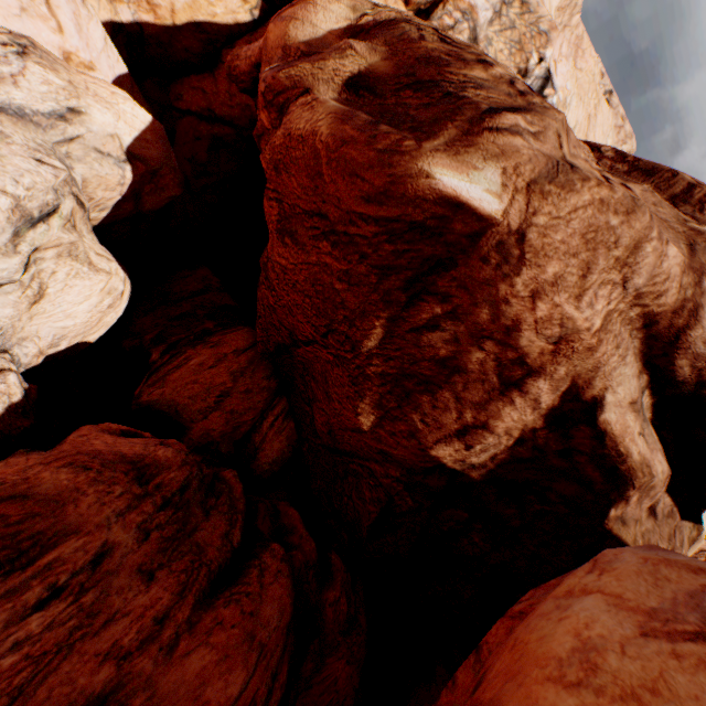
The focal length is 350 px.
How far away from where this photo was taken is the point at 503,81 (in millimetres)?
9680

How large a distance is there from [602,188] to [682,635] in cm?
775

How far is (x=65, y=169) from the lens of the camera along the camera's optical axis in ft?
25.0

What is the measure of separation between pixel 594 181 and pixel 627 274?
2.10m

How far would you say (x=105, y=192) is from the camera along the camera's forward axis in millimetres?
9562

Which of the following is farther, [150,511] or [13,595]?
[150,511]

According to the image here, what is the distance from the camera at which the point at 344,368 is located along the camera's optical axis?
907cm

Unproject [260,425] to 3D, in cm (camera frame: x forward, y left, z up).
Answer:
(1345, 351, -275)

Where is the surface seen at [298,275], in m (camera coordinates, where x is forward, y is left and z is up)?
(9.20, 1.42, 2.03)

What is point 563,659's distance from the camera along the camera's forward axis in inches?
165

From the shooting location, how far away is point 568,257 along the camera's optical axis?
23.2 ft

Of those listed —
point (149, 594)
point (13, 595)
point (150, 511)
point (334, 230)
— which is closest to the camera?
point (13, 595)

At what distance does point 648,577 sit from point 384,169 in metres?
8.17

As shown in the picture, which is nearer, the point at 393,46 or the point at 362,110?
the point at 362,110

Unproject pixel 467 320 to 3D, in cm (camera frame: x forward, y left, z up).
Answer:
(749, -242, 69)

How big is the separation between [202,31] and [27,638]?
27329 millimetres

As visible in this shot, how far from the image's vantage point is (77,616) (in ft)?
16.4

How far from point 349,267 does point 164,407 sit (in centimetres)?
917

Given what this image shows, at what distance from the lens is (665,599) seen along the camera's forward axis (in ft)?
15.9

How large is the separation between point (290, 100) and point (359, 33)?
5852 millimetres

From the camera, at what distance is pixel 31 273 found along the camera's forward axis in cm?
771

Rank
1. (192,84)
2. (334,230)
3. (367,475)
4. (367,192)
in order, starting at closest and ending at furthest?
1. (367,192)
2. (334,230)
3. (367,475)
4. (192,84)

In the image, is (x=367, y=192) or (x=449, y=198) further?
(x=367, y=192)
